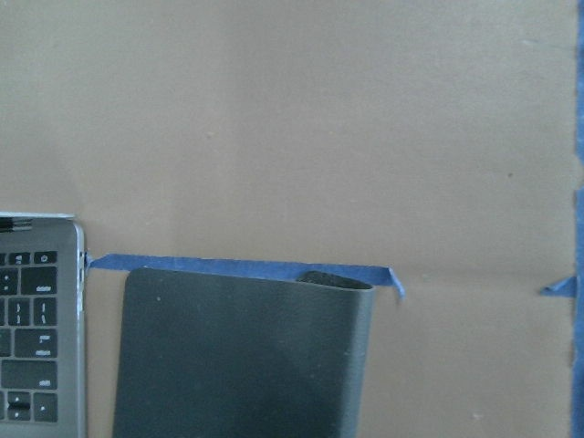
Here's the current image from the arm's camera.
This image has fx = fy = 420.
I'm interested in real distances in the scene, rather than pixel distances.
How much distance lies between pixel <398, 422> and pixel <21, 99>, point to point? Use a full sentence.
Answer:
The distance separating pixel <398, 422> and pixel <21, 99> is roughly 0.302 m.
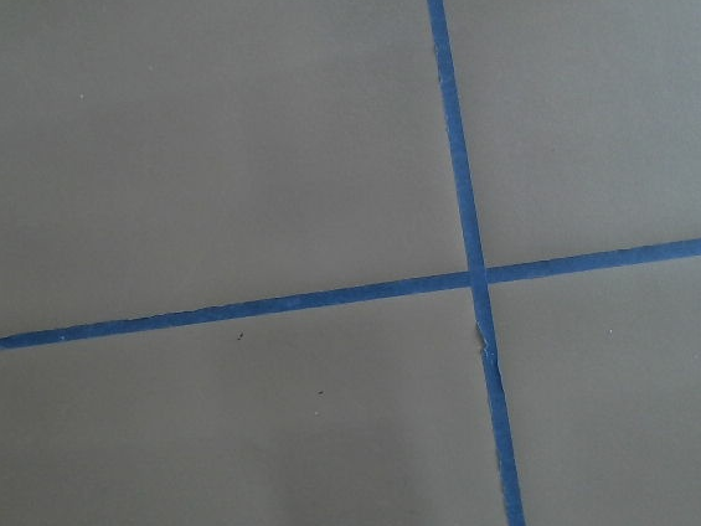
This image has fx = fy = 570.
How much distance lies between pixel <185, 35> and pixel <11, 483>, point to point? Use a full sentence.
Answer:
The distance separating pixel <185, 35> and pixel <11, 483> is roughly 0.332 m.
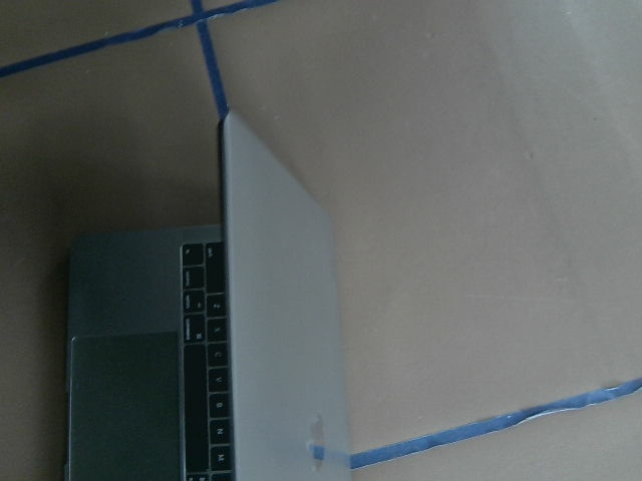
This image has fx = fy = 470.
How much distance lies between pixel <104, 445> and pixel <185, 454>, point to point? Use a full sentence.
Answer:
The distance separating pixel <104, 445> and pixel <185, 454> is roughly 0.063 m.
